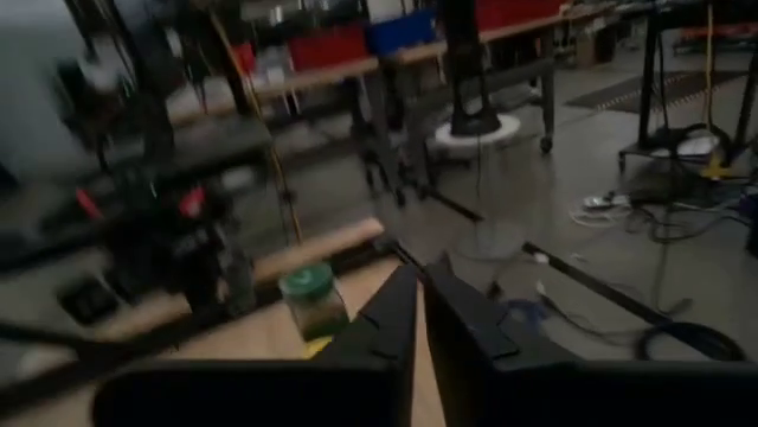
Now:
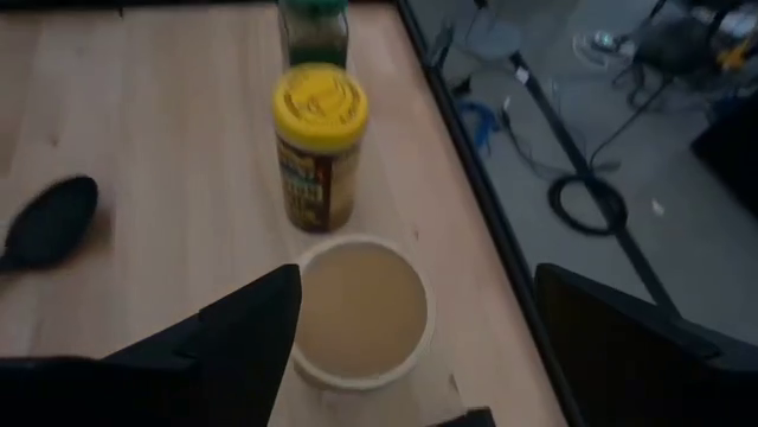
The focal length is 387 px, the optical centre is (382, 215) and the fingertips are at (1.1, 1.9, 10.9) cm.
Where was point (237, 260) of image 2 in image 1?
out of view
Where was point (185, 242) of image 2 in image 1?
out of view
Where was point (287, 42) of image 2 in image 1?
[299, 326]
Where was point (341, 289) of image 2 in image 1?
out of view
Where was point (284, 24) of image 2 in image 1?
[294, 315]
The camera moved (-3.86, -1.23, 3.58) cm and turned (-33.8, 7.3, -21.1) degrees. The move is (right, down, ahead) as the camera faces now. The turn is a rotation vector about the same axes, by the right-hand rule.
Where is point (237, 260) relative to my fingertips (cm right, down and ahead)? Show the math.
Match in image 1: out of view, so can't triangulate
Depth by eye ≈ 26.1 cm
Right of the camera = (x − centre x) × depth / focal length = (237 − 382) × 26.1 / 387 = -9.8 cm
Down from the camera = (y − centre y) × depth / focal length = (260 − 215) × 26.1 / 387 = 3.0 cm
From the fingertips = (right, down, depth) − fingertips = (-9.8, 3.0, 26.1) − (1.1, 1.9, 10.9) = (-10.9, 1.1, 15.2) cm
Would closing now pinch that exact spot? no
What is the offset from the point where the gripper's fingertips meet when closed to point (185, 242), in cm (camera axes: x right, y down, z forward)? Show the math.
Match in image 1: out of view, so can't triangulate
Depth by eye ≈ 26.1 cm
Right of the camera = (x − centre x) × depth / focal length = (185 − 382) × 26.1 / 387 = -13.3 cm
Down from the camera = (y − centre y) × depth / focal length = (242 − 215) × 26.1 / 387 = 1.8 cm
From the fingertips = (right, down, depth) − fingertips = (-13.3, 1.8, 26.1) − (1.1, 1.9, 10.9) = (-14.4, -0.1, 15.2) cm
Would closing now pinch that exact spot? no
